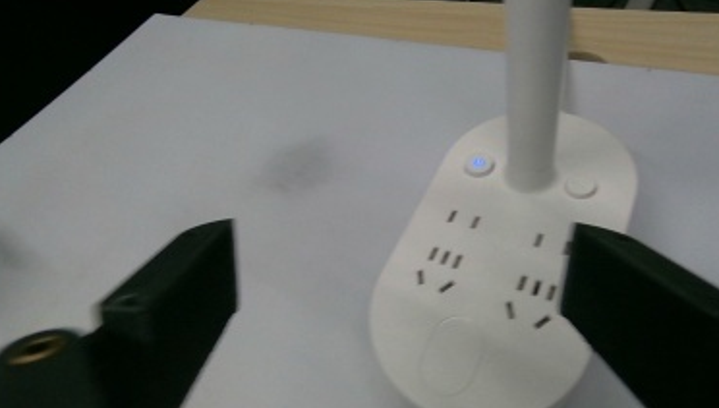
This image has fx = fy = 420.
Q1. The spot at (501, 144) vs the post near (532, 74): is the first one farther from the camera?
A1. Yes.

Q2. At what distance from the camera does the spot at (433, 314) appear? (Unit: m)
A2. 0.19 m.

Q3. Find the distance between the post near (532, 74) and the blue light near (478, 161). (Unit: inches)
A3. 3 in.

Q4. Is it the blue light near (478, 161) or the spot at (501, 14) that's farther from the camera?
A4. The spot at (501, 14).

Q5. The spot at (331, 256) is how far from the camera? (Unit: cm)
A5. 26 cm.

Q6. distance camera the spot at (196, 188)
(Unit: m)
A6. 0.34 m.

